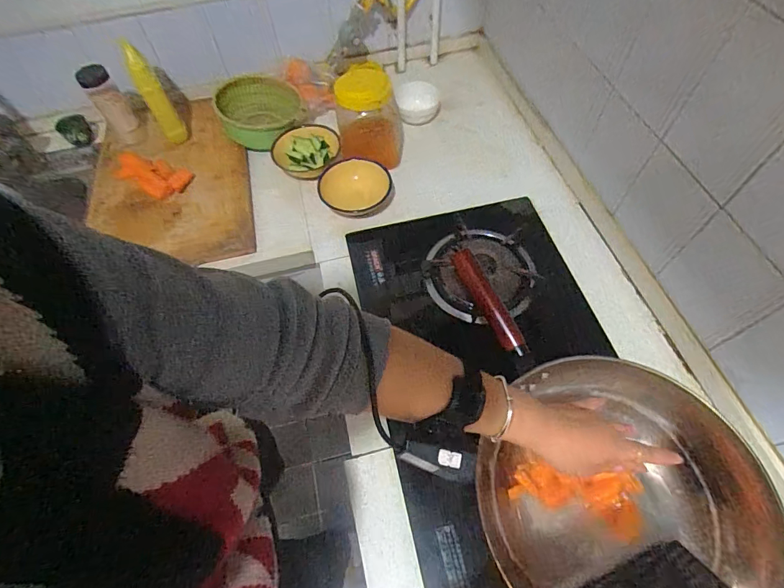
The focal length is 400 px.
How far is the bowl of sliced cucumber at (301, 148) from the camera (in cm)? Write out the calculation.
Edge pixels: (270, 152), (340, 152)
Physical span ≈ 16.5 cm
Span in pixels = 340 - 270 = 70 px
Depth = focal length × physical span / span in pixels = 400 × 16.5 / 70 = 94.3 cm
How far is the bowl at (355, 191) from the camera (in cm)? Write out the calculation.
Edge pixels: (316, 188), (393, 188)
Physical span ≈ 17.1 cm
Span in pixels = 393 - 316 = 77 px
Depth = focal length × physical span / span in pixels = 400 × 17.1 / 77 = 88.8 cm
